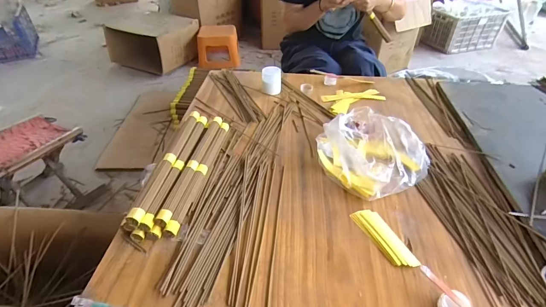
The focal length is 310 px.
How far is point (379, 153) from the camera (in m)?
0.609
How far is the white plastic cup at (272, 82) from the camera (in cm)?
89.8
